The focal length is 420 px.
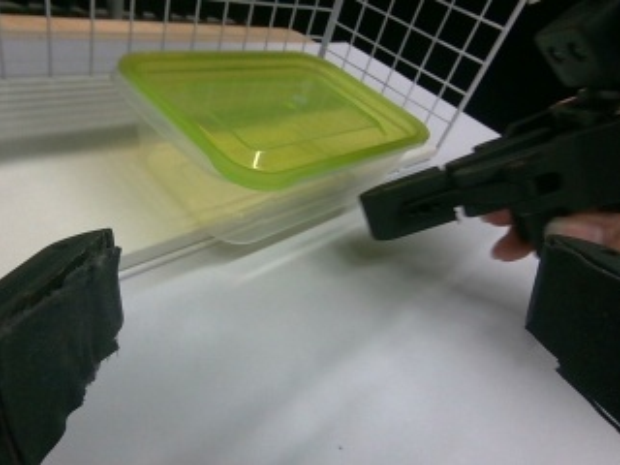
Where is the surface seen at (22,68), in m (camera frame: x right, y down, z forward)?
(-0.181, -0.103, 0.252)

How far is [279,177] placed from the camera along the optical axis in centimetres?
17.5

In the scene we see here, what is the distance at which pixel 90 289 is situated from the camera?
0.069 metres

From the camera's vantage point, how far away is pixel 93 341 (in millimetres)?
70

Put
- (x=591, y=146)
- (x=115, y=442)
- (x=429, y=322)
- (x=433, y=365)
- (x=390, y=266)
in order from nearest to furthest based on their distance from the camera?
(x=115, y=442)
(x=591, y=146)
(x=433, y=365)
(x=429, y=322)
(x=390, y=266)

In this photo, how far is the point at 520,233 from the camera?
20.6 centimetres

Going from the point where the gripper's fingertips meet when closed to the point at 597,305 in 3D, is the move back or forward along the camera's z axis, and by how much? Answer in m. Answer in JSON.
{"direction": "back", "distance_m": 0.034}

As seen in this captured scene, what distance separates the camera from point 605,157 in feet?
0.524

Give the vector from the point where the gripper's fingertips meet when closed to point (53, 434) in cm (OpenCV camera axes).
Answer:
(-4.1, 2.3, -5.4)

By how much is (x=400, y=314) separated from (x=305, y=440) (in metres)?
0.091

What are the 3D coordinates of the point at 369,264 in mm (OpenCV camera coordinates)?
(34, 18, 246)

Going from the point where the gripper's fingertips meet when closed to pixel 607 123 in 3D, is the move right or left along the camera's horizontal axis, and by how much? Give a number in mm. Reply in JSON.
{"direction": "right", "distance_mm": 106}

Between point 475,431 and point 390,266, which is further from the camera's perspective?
point 390,266

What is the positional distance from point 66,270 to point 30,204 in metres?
0.139

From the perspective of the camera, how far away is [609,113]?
0.167m

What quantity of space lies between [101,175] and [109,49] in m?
0.162

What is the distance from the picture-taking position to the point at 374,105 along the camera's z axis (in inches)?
10.64

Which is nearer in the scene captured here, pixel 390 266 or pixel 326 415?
pixel 326 415

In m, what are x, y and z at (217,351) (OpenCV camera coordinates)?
(-0.038, 0.049, 0.171)

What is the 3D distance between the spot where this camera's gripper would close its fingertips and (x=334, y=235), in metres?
0.143

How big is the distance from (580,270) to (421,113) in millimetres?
422

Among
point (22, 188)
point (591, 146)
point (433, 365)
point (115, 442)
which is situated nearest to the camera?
point (115, 442)

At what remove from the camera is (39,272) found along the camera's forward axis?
0.063m

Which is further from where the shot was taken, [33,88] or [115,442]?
[33,88]

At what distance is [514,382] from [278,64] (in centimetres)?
22.8

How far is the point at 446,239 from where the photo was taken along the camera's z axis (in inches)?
11.60

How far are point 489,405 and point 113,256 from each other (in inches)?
7.33
